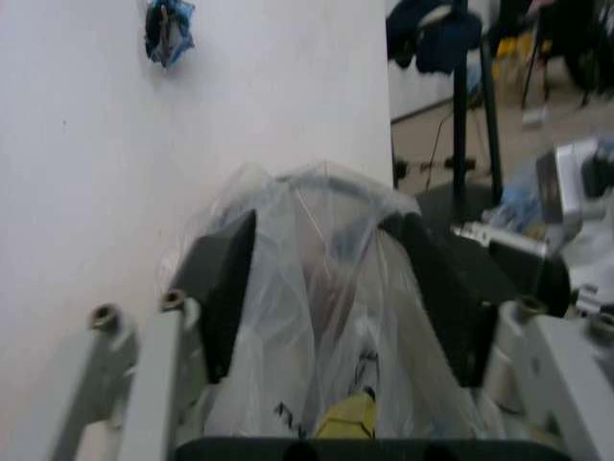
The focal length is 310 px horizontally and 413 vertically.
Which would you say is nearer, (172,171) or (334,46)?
(172,171)

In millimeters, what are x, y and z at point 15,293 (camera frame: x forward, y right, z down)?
(334, -314, 50)

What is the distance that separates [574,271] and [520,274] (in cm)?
3.0

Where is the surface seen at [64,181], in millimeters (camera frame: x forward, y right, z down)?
(350, -273, -43)

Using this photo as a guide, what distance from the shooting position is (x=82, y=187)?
362 mm

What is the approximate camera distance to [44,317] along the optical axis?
353mm

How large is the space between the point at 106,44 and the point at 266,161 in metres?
0.250

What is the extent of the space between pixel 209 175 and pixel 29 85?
0.690ft

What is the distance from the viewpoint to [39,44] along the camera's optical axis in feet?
1.057

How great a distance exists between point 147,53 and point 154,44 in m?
0.017

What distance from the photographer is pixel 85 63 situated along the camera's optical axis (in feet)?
1.145

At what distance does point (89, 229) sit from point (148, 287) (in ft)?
0.302

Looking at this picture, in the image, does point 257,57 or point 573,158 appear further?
point 257,57

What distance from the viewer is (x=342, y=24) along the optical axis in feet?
1.991

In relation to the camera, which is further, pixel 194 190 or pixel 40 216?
pixel 194 190

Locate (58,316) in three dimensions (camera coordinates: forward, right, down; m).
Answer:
(0.361, -0.290, 0.075)

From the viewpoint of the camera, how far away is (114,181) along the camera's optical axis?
1.257 ft

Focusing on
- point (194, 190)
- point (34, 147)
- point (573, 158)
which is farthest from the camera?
point (194, 190)

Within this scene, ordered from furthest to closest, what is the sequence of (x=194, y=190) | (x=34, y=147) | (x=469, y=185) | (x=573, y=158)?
(x=469, y=185) → (x=194, y=190) → (x=34, y=147) → (x=573, y=158)

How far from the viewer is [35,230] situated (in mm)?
338

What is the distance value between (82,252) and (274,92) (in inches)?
12.95

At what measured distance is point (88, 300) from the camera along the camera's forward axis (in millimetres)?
380

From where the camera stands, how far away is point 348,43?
24.63 inches
